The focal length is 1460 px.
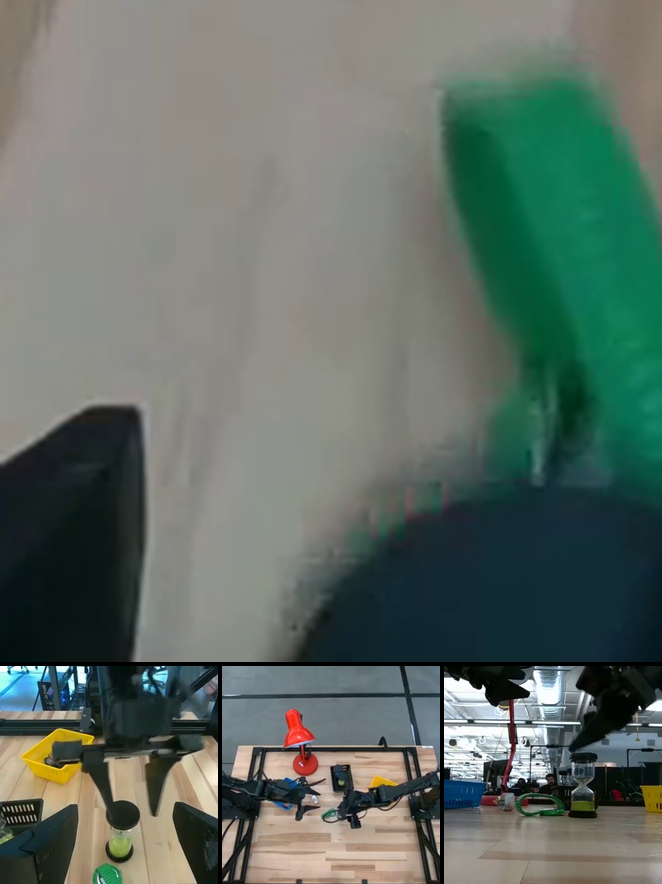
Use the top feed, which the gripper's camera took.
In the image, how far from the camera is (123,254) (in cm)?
23.3

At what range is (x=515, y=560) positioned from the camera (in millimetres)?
117

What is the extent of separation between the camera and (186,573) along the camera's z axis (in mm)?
215

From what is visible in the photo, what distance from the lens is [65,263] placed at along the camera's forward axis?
232 millimetres

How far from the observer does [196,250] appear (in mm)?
233

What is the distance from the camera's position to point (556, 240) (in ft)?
0.658

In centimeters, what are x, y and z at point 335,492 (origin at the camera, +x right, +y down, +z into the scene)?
(0.1, 2.4, 22.0)

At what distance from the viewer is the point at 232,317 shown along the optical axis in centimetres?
23.0

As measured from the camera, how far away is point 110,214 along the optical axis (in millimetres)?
235

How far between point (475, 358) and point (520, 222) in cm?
3.0

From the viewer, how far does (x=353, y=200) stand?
237mm

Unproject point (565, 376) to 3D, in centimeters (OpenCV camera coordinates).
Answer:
(3.2, 0.6, 20.4)

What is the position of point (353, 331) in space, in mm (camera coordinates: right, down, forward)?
(4, 0, 229)

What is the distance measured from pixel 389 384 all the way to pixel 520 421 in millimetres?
22
